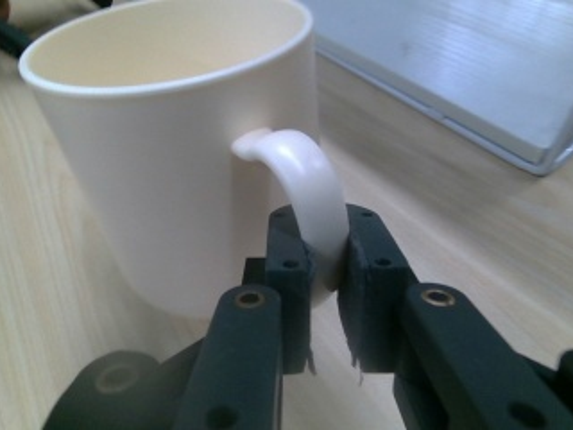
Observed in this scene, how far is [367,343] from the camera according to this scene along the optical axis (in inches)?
3.18

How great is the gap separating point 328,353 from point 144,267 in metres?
0.074

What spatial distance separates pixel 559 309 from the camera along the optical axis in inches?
5.61

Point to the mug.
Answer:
(176, 162)

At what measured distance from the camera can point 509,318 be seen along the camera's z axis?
0.143 meters

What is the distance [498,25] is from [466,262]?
0.155m

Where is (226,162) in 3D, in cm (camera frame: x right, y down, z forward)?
(-1.5, -1.3, 9.8)

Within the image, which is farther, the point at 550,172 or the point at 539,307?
the point at 550,172

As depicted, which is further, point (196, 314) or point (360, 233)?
point (196, 314)

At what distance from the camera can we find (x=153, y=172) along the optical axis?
0.353 feet

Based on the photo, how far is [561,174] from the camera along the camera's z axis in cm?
17.7

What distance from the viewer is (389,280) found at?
0.076 meters

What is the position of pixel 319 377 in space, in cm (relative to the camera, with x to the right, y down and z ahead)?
(1.2, 5.9, 14.0)

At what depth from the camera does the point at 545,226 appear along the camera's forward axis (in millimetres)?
163

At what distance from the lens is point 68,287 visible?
0.178 metres

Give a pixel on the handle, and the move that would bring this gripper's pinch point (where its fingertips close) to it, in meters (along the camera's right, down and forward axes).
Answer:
(307, 192), offset (-0.004, -0.013, -0.030)

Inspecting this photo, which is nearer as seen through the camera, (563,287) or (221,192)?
(221,192)

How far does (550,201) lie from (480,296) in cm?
5.9

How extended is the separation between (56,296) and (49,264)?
0.80 inches
